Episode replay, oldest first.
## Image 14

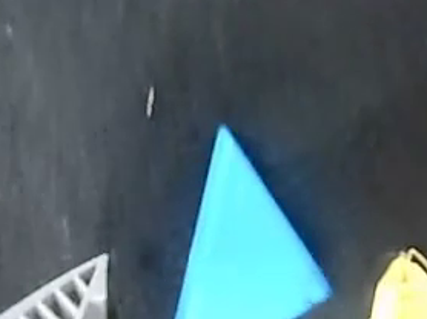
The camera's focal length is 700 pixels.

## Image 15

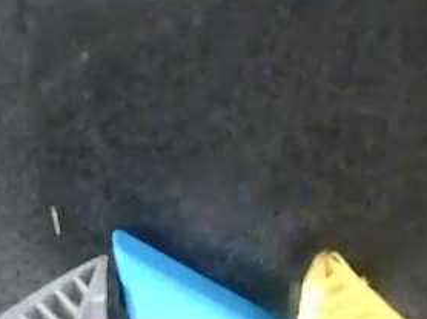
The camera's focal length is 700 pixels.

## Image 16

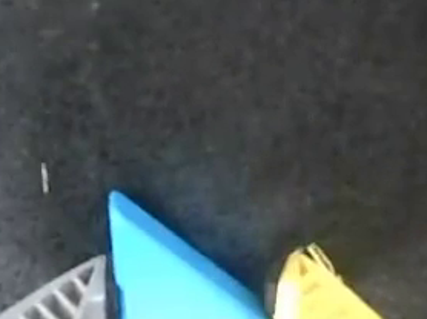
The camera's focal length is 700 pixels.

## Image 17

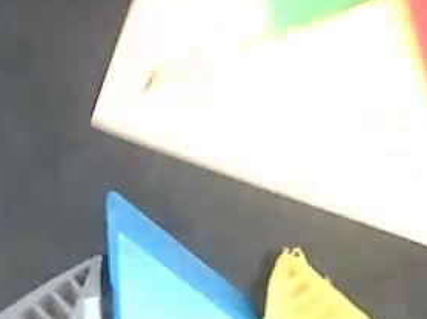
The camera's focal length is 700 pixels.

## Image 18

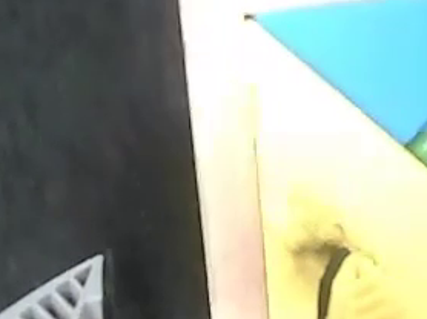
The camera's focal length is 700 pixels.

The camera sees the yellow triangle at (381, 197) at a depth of 13 centimeters.
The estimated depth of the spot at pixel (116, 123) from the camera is 12 centimeters.
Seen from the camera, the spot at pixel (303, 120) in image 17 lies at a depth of 20 centimeters.
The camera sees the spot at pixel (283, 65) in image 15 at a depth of 10 centimeters.
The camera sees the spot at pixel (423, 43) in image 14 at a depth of 12 centimeters.
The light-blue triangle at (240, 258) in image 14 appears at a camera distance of 12 centimeters.
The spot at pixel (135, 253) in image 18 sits 13 centimeters from the camera.
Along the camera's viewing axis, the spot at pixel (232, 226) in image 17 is 21 centimeters out.
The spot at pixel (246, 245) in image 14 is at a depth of 12 centimeters.
